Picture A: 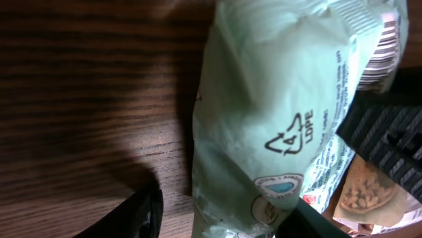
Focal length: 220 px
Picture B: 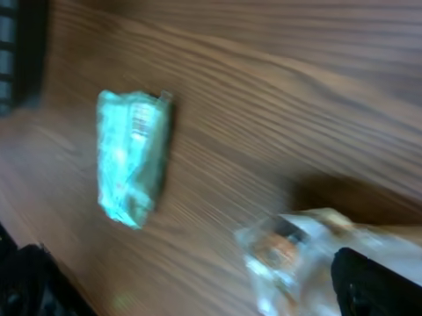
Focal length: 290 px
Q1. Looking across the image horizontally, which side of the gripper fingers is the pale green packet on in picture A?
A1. Right

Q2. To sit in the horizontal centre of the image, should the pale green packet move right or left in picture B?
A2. Right

